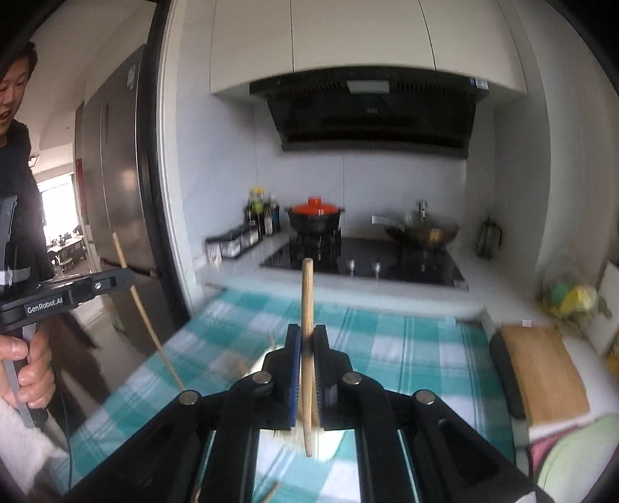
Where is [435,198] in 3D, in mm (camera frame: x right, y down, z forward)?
(632, -333, 993)

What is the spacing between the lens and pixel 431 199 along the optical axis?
1001 millimetres

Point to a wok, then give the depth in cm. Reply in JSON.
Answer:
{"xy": [426, 232], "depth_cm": 71.9}

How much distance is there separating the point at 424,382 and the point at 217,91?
121.2 centimetres

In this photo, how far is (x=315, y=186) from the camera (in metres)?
1.174

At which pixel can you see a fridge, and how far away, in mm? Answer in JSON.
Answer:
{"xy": [112, 174], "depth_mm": 785}

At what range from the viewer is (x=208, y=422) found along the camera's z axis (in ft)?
0.203

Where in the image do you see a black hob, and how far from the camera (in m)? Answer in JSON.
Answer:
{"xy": [364, 263], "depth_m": 0.863}

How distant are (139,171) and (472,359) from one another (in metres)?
1.238

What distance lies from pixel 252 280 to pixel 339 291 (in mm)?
297

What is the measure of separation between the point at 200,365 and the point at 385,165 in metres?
1.098

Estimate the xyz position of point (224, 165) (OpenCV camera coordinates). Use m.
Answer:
(-0.362, -0.463, 0.962)

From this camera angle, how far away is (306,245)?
3.146 ft

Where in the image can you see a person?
[16, 155]

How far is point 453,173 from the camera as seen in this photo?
91.1 centimetres

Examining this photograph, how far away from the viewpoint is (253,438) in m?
0.057

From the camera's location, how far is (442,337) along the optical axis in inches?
21.46

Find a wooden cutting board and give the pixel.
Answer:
(546, 372)

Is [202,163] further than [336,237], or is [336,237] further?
[336,237]

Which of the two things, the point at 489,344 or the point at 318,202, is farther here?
the point at 318,202

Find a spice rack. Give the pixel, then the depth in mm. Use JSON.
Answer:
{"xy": [232, 242], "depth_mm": 944}

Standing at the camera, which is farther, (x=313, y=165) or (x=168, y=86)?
(x=313, y=165)

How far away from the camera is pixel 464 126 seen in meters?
0.684
